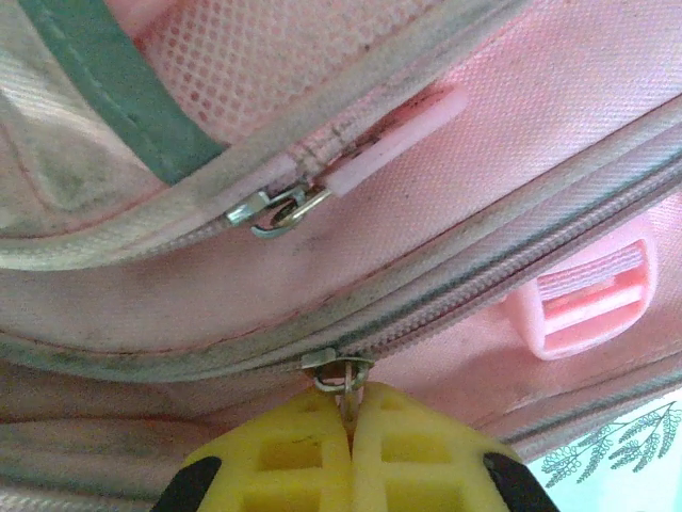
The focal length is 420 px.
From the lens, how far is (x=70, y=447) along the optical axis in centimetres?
8.7

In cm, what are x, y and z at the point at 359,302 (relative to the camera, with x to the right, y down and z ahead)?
(0.3, 1.0, 8.8)

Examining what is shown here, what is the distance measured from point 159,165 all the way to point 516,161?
0.07m

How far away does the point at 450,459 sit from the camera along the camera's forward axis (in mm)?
64

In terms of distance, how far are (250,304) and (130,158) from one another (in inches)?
1.44

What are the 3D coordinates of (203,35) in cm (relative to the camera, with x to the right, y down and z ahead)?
(-2.2, -3.5, 6.5)

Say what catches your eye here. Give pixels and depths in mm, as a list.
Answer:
- pink buckle (590, 299): 103 mm
- backpack (480, 140): 82 mm

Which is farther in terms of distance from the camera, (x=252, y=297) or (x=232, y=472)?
(x=252, y=297)

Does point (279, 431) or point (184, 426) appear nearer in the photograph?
point (279, 431)

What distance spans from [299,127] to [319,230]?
23 millimetres

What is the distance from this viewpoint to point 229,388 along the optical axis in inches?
3.92

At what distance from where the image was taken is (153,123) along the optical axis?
0.222ft

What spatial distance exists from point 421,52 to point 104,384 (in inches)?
3.81

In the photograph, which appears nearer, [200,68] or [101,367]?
[200,68]

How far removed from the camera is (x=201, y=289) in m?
0.09

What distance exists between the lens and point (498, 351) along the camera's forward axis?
0.11 meters

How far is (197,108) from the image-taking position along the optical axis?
6.9 centimetres

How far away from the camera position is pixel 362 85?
0.07m
